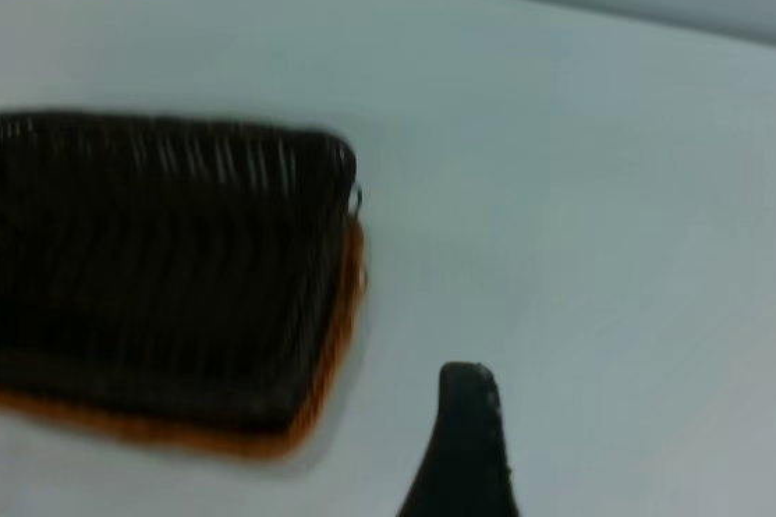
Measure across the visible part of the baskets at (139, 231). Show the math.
Real size ≈ 21.0 cm
Opposite edges: (119, 413), (152, 115)
Size in pixels = √((152 − 119)² + (413 − 115)²) = 300 px
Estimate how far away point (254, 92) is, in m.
0.74
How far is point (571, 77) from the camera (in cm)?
74.2
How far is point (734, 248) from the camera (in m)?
0.67
